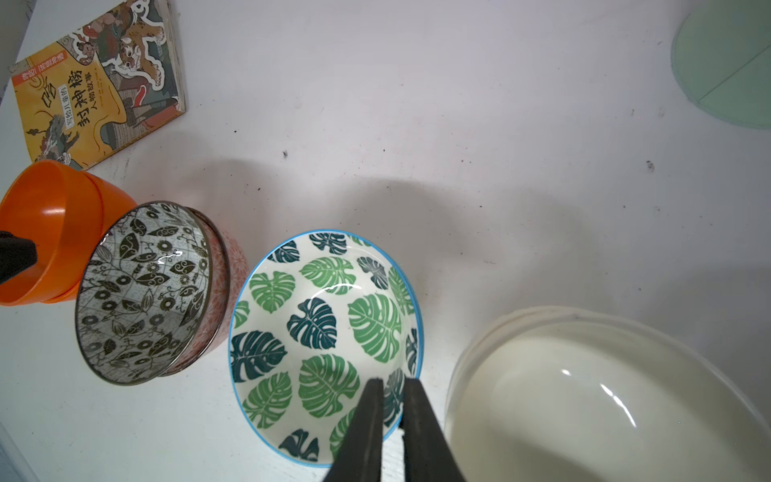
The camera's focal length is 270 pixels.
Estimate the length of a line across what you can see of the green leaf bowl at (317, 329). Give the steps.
Physical size ≈ 12.5 cm
Opposite edges: (233, 390), (416, 299)
Size in the image = sqrt((416 - 233)^2 + (390 - 299)^2) = 204 px
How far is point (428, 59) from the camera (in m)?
0.244
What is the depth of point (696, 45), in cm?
18.0
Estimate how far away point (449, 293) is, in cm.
20.8
